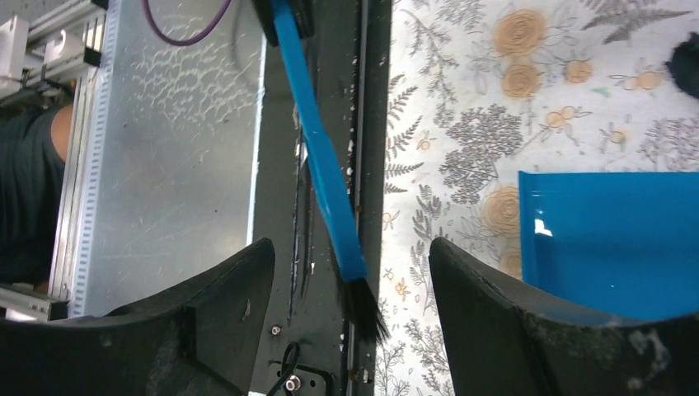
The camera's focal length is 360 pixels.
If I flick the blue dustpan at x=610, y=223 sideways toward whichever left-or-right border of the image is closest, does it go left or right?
right
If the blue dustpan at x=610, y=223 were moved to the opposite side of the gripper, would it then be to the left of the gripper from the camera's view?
yes
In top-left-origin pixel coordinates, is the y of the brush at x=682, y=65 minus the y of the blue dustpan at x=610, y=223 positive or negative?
negative
